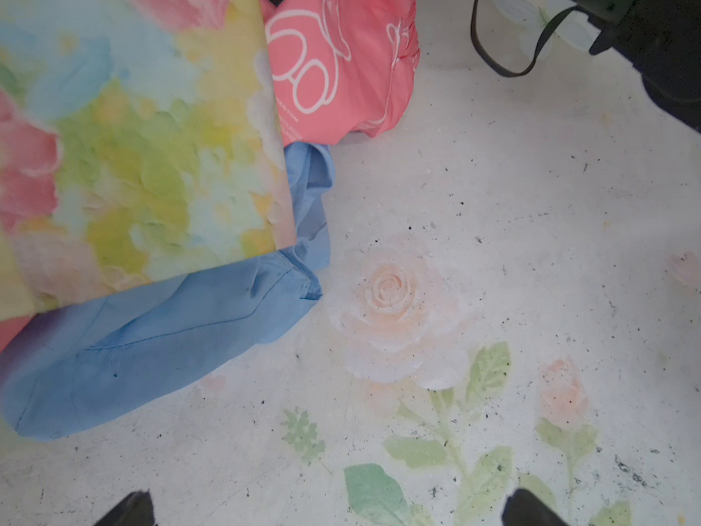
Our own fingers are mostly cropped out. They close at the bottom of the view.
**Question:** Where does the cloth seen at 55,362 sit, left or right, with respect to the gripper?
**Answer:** The cloth seen at 55,362? left.

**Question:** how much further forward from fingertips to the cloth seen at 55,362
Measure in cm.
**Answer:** I'd say 6.5 cm.

